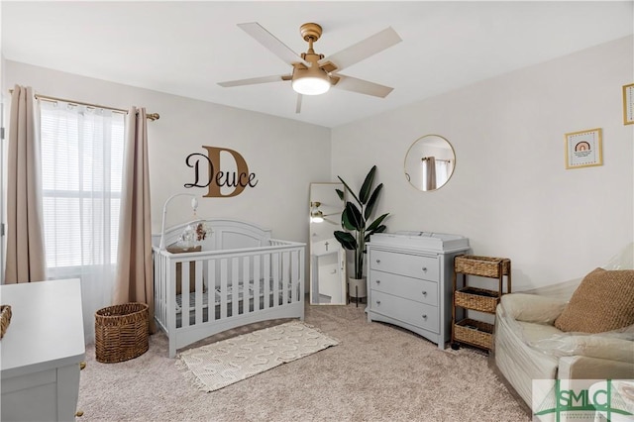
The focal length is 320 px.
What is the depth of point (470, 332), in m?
2.635
